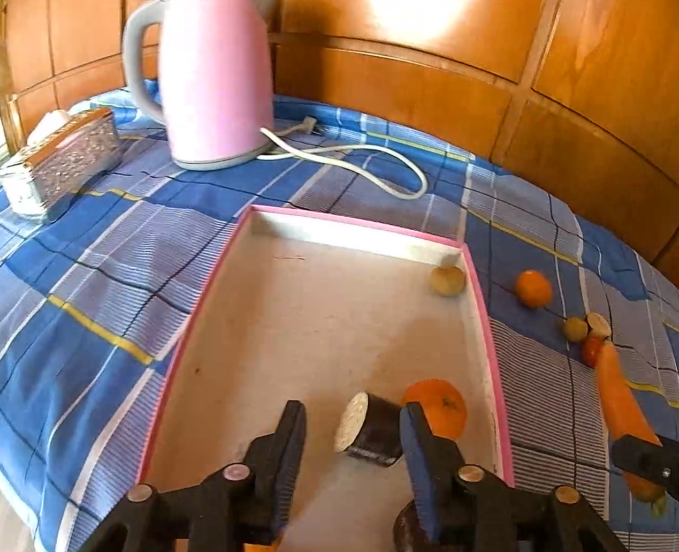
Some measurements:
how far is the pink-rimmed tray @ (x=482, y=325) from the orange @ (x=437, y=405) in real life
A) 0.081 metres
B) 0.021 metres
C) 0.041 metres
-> A
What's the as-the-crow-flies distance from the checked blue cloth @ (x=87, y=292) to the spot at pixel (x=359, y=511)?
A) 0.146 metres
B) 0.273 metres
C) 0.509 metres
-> B
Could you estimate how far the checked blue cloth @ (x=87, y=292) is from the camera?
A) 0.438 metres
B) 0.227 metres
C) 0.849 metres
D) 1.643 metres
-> B
